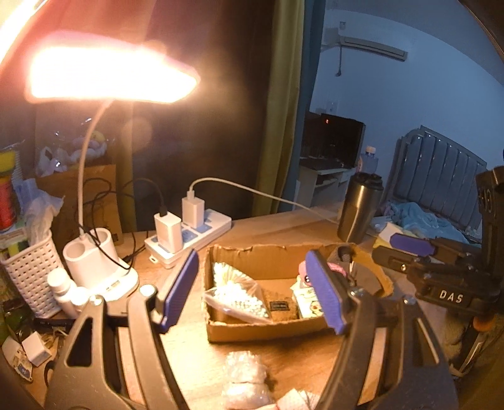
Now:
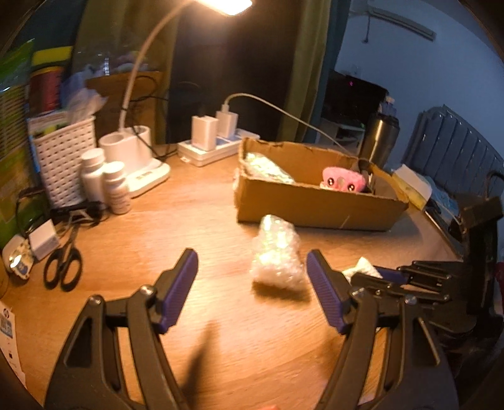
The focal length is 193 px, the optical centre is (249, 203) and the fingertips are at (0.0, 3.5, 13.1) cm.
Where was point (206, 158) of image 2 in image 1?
[173, 260]
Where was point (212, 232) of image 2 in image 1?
[185, 357]
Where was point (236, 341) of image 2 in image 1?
out of view
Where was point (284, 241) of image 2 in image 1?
[250, 375]
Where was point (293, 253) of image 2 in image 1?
[260, 383]
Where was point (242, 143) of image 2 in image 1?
[208, 251]
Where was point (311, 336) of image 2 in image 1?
out of view
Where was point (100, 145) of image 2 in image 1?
[64, 259]
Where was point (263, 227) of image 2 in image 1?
[228, 363]
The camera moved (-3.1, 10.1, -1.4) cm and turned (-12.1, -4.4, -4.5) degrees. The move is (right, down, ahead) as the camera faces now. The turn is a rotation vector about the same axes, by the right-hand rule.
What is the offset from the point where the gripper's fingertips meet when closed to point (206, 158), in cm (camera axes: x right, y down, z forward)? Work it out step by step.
In image 1: (173, 260)
Lens distortion: too large to triangulate
Depth by eye: about 33.3 cm
Right of the camera: about -7.8 cm
Down from the camera: about -8.0 cm
Offset = (right, down, depth) - fingertips = (-7.8, -8.0, 33.3) - (0.0, 3.5, 13.1) = (-7.8, -11.5, 20.2) cm
Between the fingers? no
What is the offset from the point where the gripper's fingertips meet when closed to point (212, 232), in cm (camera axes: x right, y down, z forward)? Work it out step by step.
In image 1: (185, 357)
Lens distortion: too large to triangulate
Depth by eye: about 21.6 cm
Right of the camera: about -4.3 cm
Down from the camera: about 3.4 cm
Offset = (right, down, depth) - fingertips = (-4.3, 3.4, 21.6) - (0.0, 3.5, 13.1) = (-4.3, -0.1, 8.5) cm
Between the fingers? no
